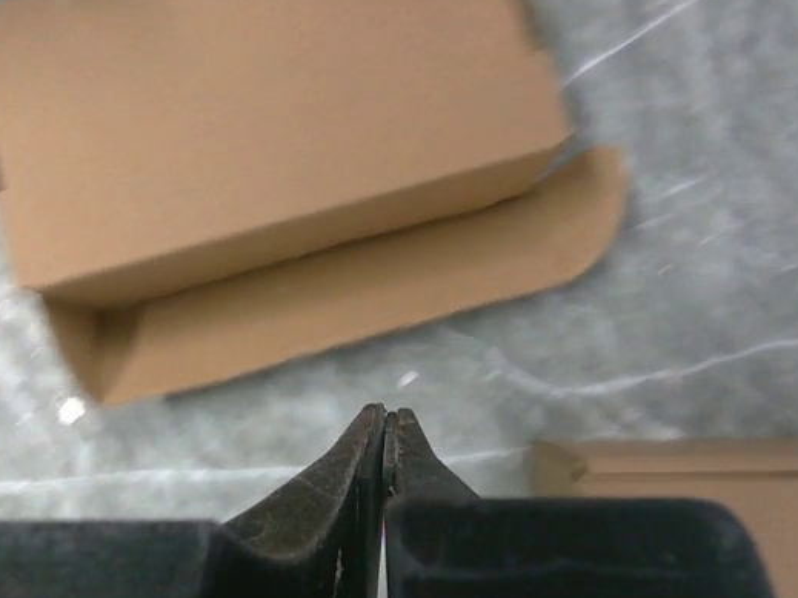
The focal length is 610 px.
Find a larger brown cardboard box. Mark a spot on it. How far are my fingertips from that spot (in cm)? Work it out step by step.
Where the fingertips would meet: pixel (398, 413), depth ≈ 14.9 cm
Larger brown cardboard box: pixel (220, 156), depth ≈ 18.7 cm
Forward = object depth - fingertip depth = 18.7 - 14.9 = 3.8 cm
Right of the fingertips ≈ -5.6 cm
Down from the fingertips ≈ -7.5 cm
Straight-line distance = √(forward² + right² + down²) = √(3.8² + (-5.6)² + (-7.5)²) = 10.1 cm
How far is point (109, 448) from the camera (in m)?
0.233
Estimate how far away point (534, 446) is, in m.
0.241
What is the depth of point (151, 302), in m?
0.224
